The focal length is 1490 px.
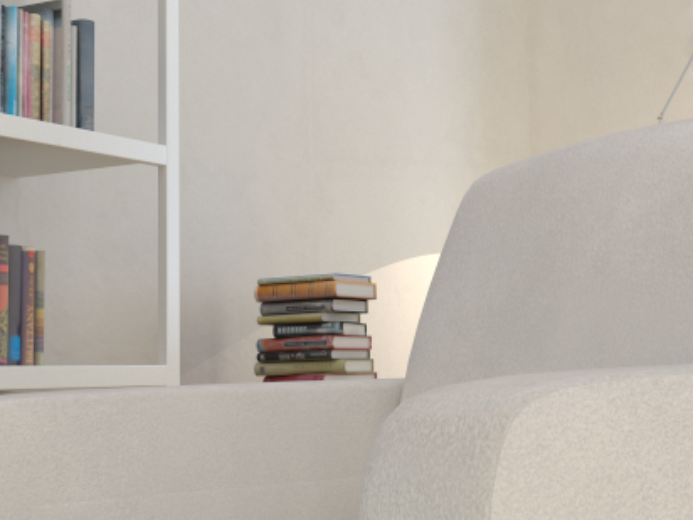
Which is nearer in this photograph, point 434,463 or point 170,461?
point 434,463

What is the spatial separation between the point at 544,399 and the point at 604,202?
2.56ft

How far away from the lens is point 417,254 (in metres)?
5.07

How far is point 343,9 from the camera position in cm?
476

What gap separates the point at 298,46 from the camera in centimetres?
452

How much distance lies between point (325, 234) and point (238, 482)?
9.53 feet

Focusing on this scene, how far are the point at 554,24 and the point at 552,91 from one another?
274 millimetres

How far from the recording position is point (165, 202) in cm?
322

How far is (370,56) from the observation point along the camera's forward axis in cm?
489

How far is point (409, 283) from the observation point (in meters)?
5.01

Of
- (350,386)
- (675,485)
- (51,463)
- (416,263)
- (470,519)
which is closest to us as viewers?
(470,519)

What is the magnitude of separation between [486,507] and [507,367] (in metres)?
0.80

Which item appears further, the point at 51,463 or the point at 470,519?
the point at 51,463

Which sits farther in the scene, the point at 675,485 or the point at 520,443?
the point at 675,485

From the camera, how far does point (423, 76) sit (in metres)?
5.18

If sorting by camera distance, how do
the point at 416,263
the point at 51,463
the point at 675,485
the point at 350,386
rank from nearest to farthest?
the point at 675,485, the point at 51,463, the point at 350,386, the point at 416,263

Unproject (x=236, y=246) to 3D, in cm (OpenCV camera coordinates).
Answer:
(-30, -4, 420)

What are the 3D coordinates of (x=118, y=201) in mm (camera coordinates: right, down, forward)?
(-564, -149, 3789)

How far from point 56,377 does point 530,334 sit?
57.5 inches

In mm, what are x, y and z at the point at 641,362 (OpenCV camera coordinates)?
(303, 106, 1519)

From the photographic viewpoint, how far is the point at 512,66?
19.1 feet

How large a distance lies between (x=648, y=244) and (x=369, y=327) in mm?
3213

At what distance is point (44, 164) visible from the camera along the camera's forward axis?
130 inches
